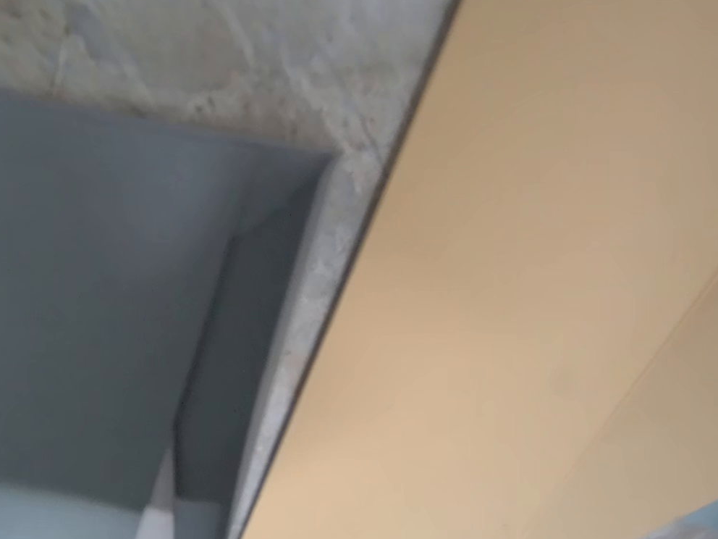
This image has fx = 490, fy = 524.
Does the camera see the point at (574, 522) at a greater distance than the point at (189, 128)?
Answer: Yes
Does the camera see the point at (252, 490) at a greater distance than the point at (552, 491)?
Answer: No
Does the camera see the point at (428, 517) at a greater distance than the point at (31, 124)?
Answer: Yes
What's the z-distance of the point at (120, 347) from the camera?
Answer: Approx. 74 mm
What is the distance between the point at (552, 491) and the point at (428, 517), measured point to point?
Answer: Approx. 49 mm
